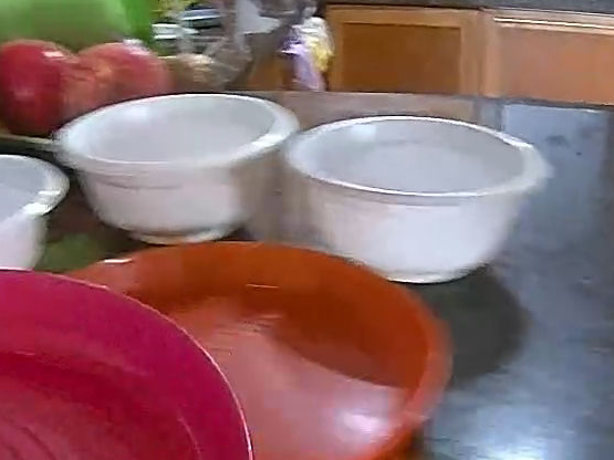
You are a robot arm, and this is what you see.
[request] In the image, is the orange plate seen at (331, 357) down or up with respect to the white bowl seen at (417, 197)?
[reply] Down
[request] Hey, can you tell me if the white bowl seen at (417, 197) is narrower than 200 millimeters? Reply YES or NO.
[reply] YES
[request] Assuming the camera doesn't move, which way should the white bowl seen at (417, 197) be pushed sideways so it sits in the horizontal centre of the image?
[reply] Left
